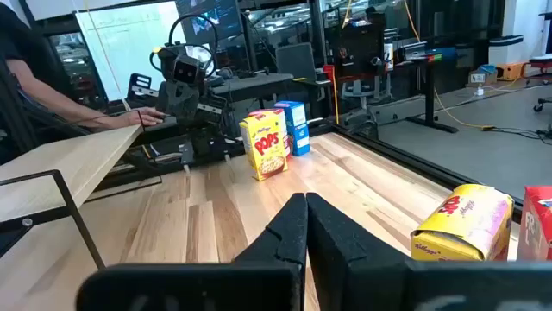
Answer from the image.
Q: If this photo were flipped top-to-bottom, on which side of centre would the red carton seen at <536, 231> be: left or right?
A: right
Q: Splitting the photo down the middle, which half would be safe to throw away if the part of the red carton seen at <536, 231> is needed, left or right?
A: left
